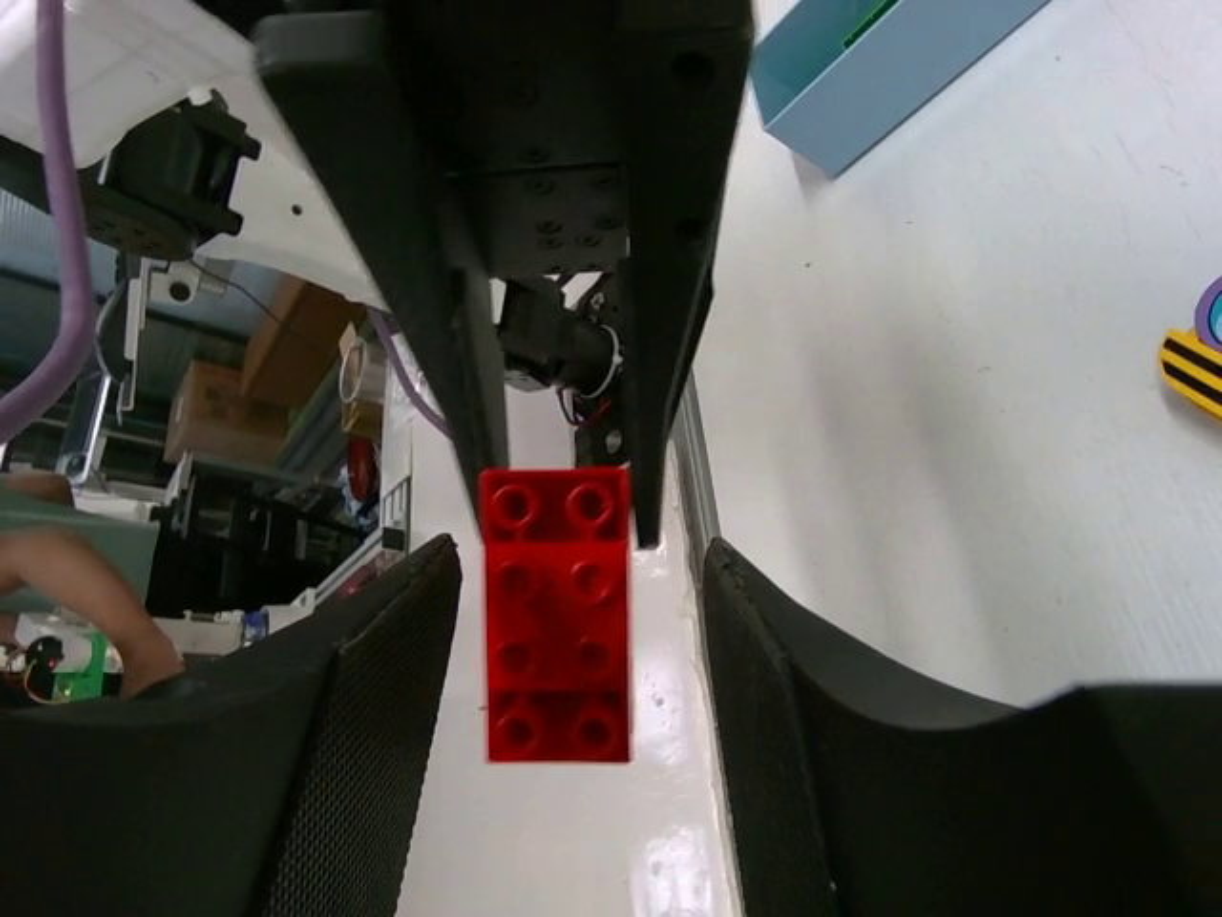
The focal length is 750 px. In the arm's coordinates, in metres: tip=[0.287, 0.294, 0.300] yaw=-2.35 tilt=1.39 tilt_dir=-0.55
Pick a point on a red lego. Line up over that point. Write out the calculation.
Red lego: at (554, 524)
Going straight down, the gripper lands at: (1125, 676)
Offset right in the picture ≈ -0.013 m
Offset up in the picture ≈ 0.010 m
Picture right, in the arm's axes = (cos(yaw), sin(yaw)) = (cos(-2.35), sin(-2.35)) = (-0.703, -0.711)
Picture up, in the arm's axes = (-sin(yaw), cos(yaw)) = (0.711, -0.703)
Move = offset right · picture right + offset up · picture up = -0.013 · (-0.703, -0.711) + 0.010 · (0.711, -0.703) = (0.016, 0.002) m
Goal = tip + move = (0.287, 0.294) + (0.016, 0.002) = (0.303, 0.296) m
Length of the move = √(0.016² + 0.002²) = 0.016 m
Already lined up (within 0.02 m)? 0.016 < 0.02, so yes
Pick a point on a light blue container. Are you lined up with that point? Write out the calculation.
Light blue container: at (829, 96)
Going straight down, the gripper lands at: (1125, 676)
Offset right in the picture ≈ -0.059 m
Offset up in the picture ≈ 0.338 m
Picture right, in the arm's axes = (cos(yaw), sin(yaw)) = (cos(-2.35), sin(-2.35)) = (-0.703, -0.711)
Picture up, in the arm's axes = (-sin(yaw), cos(yaw)) = (0.711, -0.703)
Move = offset right · picture right + offset up · picture up = -0.059 · (-0.703, -0.711) + 0.338 · (0.711, -0.703) = (0.282, -0.196) m
Goal = tip + move = (0.287, 0.294) + (0.282, -0.196) = (0.569, 0.098) m
Length of the move = √(0.282² + (-0.196)²) = 0.343 m
Lined up (within 0.02 m)? 0.343 ≥ 0.02, so no
